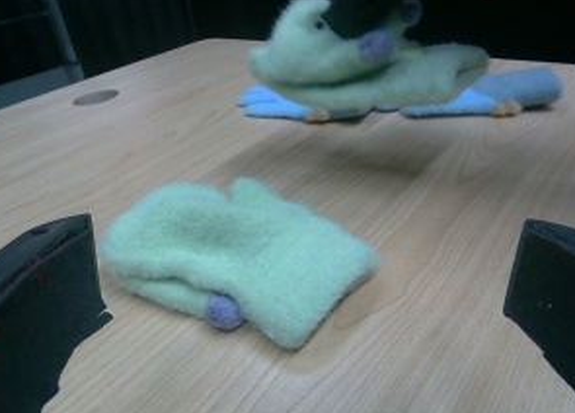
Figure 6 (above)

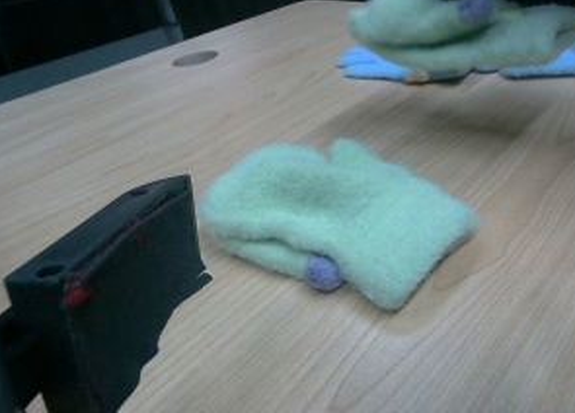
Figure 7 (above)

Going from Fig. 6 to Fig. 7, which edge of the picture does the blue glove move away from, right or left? left
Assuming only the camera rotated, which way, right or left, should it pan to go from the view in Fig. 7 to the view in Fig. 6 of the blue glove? right
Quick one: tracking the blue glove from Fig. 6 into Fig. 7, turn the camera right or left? right
